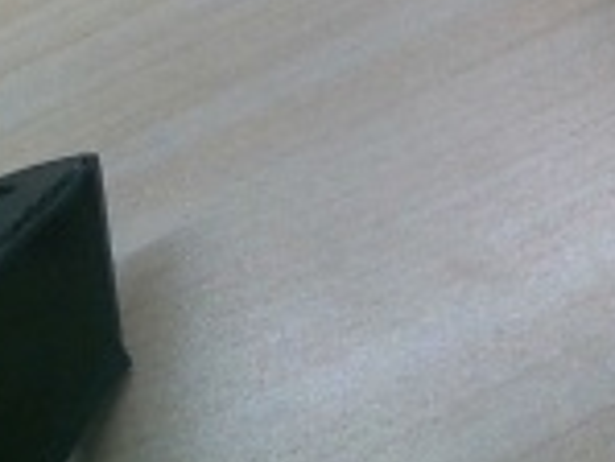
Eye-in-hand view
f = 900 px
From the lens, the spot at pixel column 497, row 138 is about 114 mm away.
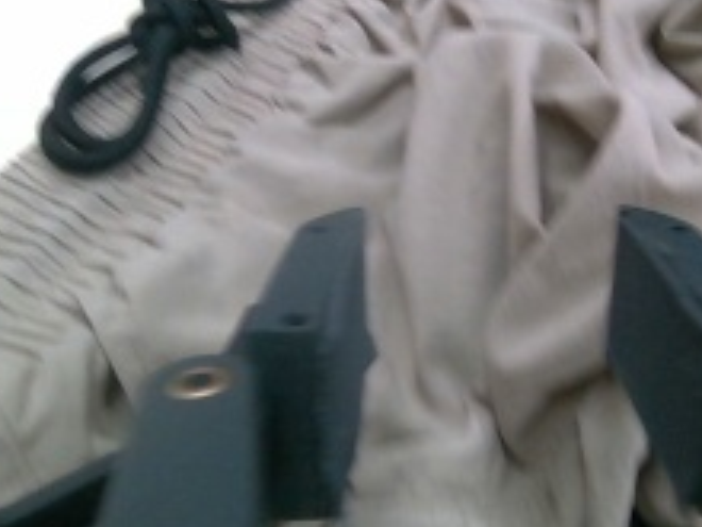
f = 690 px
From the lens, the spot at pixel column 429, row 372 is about 187 mm away.
